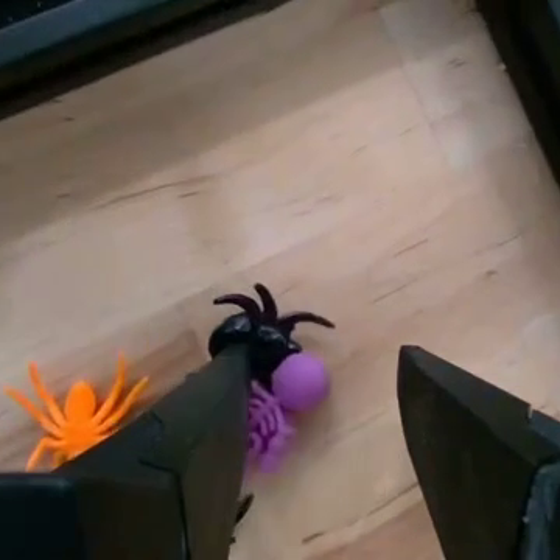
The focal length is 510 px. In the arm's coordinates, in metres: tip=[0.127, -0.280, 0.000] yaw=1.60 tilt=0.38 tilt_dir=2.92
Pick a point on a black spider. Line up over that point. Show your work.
Black spider: pixel (260, 327)
Where the gripper would land: (326, 360)
Offset right in the picture ≈ -0.016 m
Offset up in the picture ≈ 0.008 m
Picture right, in the arm's axes = (cos(yaw), sin(yaw)) = (cos(1.60), sin(1.60)) = (-0.029, 1.000)
Picture up, in the arm's axes = (-sin(yaw), cos(yaw)) = (-1.000, -0.029)
Move = offset right · picture right + offset up · picture up = -0.016 · (-0.029, 1.000) + 0.008 · (-1.000, -0.029) = (-0.008, -0.016) m
Goal = tip + move = (0.127, -0.280) + (-0.008, -0.016) = (0.119, -0.296) m
Length of the move = √((-0.008)² + (-0.016)²) = 0.018 m
Already lined up (within 0.02 m)? 0.018 < 0.02, so yes
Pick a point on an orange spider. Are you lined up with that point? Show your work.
Orange spider: pixel (77, 408)
Where the gripper would land: (326, 360)
Offset right in the picture ≈ -0.055 m
Offset up in the picture ≈ -0.008 m
Picture right, in the arm's axes = (cos(yaw), sin(yaw)) = (cos(1.60), sin(1.60)) = (-0.029, 1.000)
Picture up, in the arm's axes = (-sin(yaw), cos(yaw)) = (-1.000, -0.029)
Move = offset right · picture right + offset up · picture up = -0.055 · (-0.029, 1.000) + (-0.008) · (-1.000, -0.029) = (0.010, -0.055) m
Goal = tip + move = (0.127, -0.280) + (0.010, -0.055) = (0.137, -0.335) m
Length of the move = √(0.010² + (-0.055)²) = 0.056 m
Lined up (within 0.02 m)? 0.056 ≥ 0.02, so no
